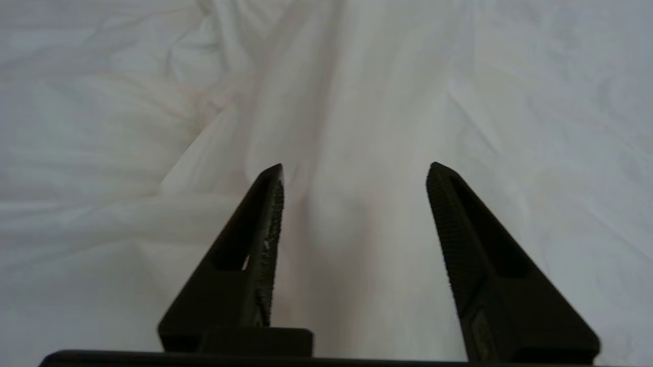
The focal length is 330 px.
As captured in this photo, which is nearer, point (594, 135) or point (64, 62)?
point (594, 135)

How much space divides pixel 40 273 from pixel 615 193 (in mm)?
465

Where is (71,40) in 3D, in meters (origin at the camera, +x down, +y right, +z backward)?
(-0.234, -0.403, -0.520)

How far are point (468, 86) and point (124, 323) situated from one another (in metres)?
0.36

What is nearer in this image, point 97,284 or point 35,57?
point 97,284

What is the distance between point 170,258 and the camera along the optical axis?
0.19 metres

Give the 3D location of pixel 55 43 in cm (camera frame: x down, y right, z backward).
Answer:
(-22.6, -42.3, -51.4)

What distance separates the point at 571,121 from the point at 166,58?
0.51m

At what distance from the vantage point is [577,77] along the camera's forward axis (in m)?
0.38

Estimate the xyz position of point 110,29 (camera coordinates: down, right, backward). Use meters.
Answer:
(-0.259, -0.352, -0.536)

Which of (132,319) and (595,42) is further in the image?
(595,42)

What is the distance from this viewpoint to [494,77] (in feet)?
1.18

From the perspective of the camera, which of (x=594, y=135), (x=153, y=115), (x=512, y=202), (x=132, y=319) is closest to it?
(x=132, y=319)

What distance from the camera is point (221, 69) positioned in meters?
0.44

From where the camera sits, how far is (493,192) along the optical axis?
0.913 ft

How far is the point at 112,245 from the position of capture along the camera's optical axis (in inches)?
8.16

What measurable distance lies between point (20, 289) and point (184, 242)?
0.12 metres

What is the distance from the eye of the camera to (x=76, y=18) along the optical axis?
556 mm

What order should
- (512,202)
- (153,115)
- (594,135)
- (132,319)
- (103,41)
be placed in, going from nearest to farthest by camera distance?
(132,319)
(512,202)
(594,135)
(153,115)
(103,41)

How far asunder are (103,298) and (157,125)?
0.26 meters

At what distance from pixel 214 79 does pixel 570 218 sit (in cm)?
41.9

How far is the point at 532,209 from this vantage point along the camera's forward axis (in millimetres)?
275

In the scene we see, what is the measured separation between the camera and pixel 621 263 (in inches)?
10.54
